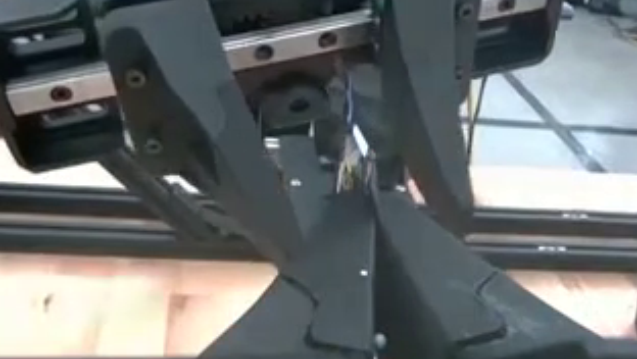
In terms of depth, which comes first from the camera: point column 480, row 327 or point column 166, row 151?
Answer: point column 480, row 327
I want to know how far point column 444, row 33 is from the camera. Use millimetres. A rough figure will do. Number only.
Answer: 175
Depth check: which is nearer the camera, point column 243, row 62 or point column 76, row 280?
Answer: point column 243, row 62
